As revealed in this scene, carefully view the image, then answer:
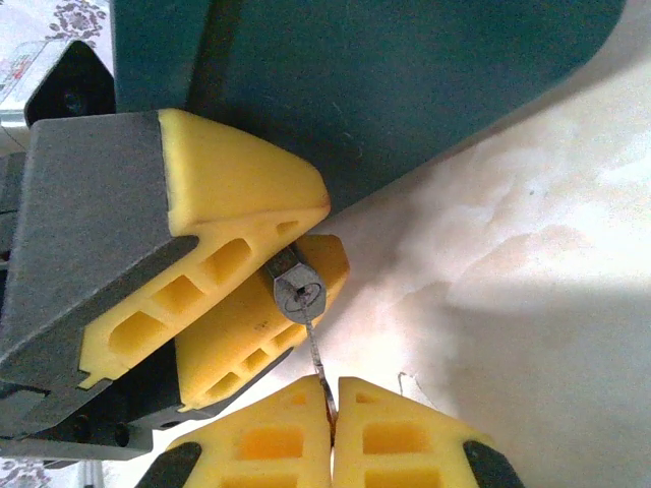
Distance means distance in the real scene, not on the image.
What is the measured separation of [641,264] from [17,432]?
0.390 ft

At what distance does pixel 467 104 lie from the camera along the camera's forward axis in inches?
3.54

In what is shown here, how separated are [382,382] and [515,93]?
84 millimetres

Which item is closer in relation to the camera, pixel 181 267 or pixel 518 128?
pixel 181 267

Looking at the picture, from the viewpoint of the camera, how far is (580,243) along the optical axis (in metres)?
0.081

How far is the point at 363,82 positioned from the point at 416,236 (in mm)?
54

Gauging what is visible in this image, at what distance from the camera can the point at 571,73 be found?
8.7 centimetres

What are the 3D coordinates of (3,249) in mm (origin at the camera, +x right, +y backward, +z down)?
(-72, -88, 0)

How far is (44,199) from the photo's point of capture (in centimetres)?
7.0

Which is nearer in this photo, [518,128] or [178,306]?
[178,306]

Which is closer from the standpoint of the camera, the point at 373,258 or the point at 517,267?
the point at 517,267

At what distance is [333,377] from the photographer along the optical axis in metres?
0.139

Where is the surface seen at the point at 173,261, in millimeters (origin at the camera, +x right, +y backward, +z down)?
(-26, -69, 2)

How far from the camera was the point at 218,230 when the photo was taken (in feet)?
0.235

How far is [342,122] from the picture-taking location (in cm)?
9.2

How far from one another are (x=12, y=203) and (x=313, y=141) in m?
0.075

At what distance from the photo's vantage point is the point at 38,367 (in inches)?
2.56

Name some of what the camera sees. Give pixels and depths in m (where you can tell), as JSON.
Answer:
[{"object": "key", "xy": [319, 361]}, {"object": "padlock", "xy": [298, 290], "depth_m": 0.102}]
